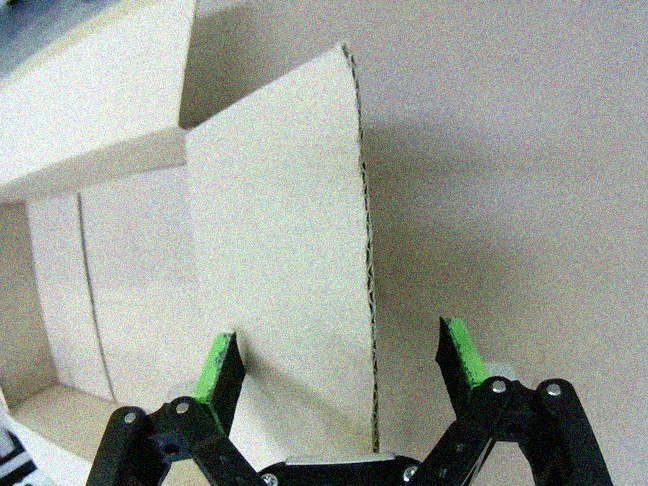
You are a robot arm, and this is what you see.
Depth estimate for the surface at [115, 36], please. 7.0 inches
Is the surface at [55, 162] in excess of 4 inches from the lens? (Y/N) Y
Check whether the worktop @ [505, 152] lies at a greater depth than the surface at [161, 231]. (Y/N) N
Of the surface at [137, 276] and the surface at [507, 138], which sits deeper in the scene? the surface at [137, 276]
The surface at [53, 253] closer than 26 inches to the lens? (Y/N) Y
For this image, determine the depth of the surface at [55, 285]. 13.7 inches
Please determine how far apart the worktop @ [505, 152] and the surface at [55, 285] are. 18.3 inches
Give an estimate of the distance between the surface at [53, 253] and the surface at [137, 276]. 5.6 inches
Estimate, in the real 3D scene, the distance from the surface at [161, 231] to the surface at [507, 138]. 11.0 inches
